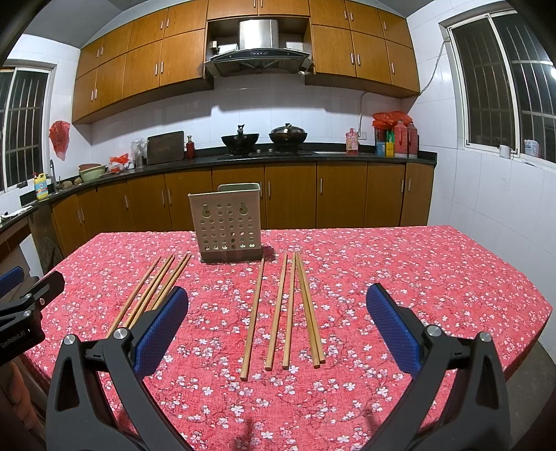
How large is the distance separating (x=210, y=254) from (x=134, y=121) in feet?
7.384

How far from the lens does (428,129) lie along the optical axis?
151.7 cm

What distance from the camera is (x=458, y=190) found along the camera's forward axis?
4.220 ft

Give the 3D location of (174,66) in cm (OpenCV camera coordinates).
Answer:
(-87.4, -134.6, 128.5)

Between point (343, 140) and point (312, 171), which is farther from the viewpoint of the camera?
point (343, 140)

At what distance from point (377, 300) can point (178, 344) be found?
0.805 feet

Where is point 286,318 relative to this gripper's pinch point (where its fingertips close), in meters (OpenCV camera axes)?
(0.011, 0.092, 0.147)

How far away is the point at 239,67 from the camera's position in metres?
1.468

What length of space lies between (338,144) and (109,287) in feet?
6.998

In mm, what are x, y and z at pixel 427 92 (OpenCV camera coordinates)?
(1441, -1280, 1383)

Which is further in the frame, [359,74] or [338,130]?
[338,130]

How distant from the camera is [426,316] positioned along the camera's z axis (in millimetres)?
240

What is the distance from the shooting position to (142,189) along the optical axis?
1447mm

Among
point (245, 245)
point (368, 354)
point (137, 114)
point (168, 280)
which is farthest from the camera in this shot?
point (137, 114)

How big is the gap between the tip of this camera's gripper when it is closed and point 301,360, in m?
0.144

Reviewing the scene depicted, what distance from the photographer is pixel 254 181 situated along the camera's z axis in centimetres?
151.1

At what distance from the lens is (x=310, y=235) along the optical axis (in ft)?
1.756

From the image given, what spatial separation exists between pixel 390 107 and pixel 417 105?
34.5 centimetres

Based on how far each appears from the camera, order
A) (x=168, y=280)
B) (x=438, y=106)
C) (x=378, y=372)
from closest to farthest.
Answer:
(x=378, y=372), (x=168, y=280), (x=438, y=106)

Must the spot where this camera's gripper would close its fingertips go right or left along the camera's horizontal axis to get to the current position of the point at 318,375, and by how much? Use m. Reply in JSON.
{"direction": "right", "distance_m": 0.044}

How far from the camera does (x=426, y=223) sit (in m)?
1.745

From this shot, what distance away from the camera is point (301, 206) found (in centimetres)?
160.3

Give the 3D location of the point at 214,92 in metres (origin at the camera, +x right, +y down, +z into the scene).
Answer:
(-0.608, -1.294, 1.731)

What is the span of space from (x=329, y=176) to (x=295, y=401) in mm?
1526

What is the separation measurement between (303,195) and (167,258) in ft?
4.128

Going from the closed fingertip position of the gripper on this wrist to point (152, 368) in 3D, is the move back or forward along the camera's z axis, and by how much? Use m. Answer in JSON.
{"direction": "back", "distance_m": 0.069}

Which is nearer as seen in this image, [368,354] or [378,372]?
[378,372]
